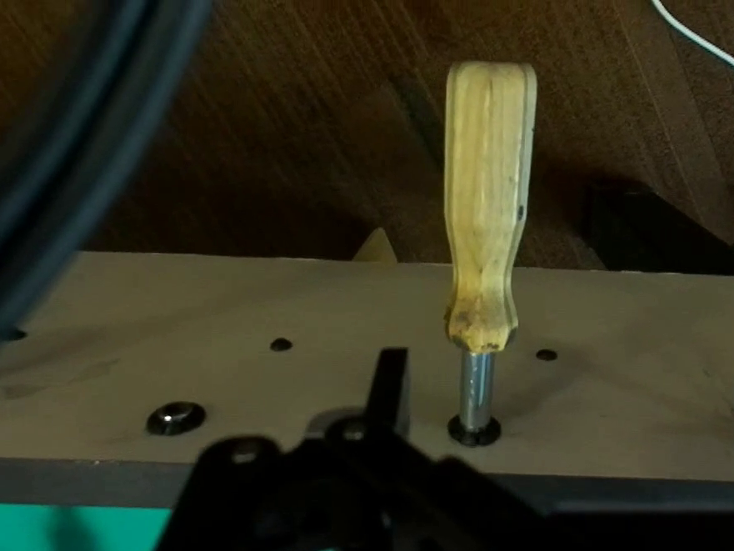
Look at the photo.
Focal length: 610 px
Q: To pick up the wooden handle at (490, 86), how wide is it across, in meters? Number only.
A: 0.03
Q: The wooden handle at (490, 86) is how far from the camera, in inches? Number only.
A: 9
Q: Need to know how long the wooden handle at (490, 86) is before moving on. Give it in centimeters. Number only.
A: 12
